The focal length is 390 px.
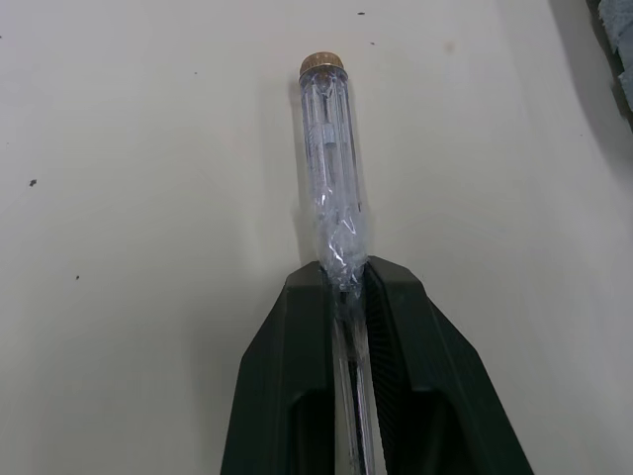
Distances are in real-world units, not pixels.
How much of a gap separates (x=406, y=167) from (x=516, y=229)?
1.46 inches

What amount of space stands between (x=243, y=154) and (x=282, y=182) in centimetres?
1.4

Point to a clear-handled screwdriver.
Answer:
(326, 149)

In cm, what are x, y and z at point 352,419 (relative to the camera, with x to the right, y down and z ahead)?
(0.9, 4.1, 8.8)

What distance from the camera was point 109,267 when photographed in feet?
0.347

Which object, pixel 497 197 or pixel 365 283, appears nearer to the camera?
pixel 365 283

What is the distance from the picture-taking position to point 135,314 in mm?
103

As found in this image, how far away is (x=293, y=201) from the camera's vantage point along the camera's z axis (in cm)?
11.0

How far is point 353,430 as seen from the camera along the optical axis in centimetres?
8.8

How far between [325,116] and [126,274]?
2.73 inches

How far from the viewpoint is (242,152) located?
4.47 inches

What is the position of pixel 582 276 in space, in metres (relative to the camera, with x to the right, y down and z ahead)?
(0.077, 0.011, 0.110)

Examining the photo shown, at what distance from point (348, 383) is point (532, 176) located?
0.272ft

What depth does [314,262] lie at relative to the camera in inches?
3.92

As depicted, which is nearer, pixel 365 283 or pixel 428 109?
pixel 365 283

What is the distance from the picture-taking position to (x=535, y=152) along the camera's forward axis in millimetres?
118

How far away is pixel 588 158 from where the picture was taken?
0.118 metres
